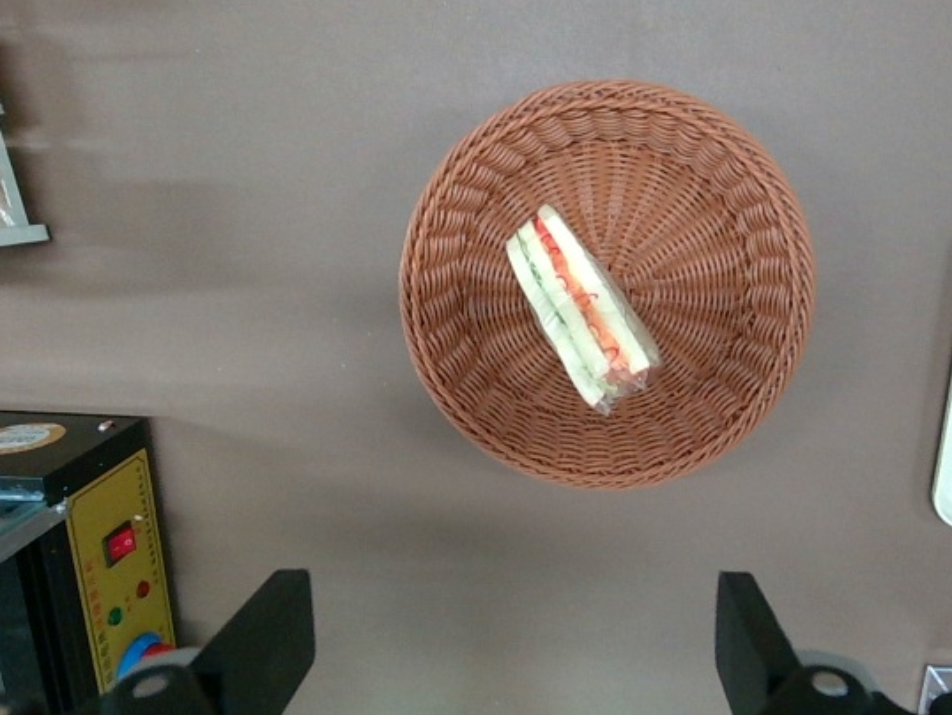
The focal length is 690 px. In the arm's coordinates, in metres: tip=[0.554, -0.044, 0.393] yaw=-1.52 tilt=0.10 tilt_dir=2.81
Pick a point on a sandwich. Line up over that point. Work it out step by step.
Sandwich: pixel (583, 312)
Going straight down, the gripper lands at: (565, 326)
Error right in the image ≈ 0.011 m
Error up in the image ≈ 0.009 m
Image right, in the arm's axes = (cos(yaw), sin(yaw)) = (cos(-1.52), sin(-1.52)) = (0.051, -0.999)
Image up, in the arm's axes = (-sin(yaw), cos(yaw)) = (0.999, 0.051)
Move = error right · image right + error up · image up = 0.011 · (0.051, -0.999) + 0.009 · (0.999, 0.051) = (0.010, -0.011) m
Target = tip + move = (0.554, -0.044) + (0.010, -0.011) = (0.564, -0.055) m
Distance to move = √(0.010² + (-0.011)²) = 0.015 m
Lined up before the move (within 0.02 m)? 0.015 < 0.02, so yes
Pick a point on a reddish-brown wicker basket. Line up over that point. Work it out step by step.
Reddish-brown wicker basket: pixel (726, 193)
Going straight down, the gripper lands at: (565, 326)
Error right in the image ≈ 0.115 m
Error up in the image ≈ 0.082 m
Image right, in the arm's axes = (cos(yaw), sin(yaw)) = (cos(-1.52), sin(-1.52)) = (0.051, -0.999)
Image up, in the arm's axes = (-sin(yaw), cos(yaw)) = (0.999, 0.051)
Move = error right · image right + error up · image up = 0.115 · (0.051, -0.999) + 0.082 · (0.999, 0.051) = (0.088, -0.111) m
Target = tip + move = (0.554, -0.044) + (0.088, -0.111) = (0.642, -0.155) m
Distance to move = √(0.088² + (-0.111)²) = 0.142 m
Lined up before the move (within 0.02 m)? 0.142 ≥ 0.02, so no
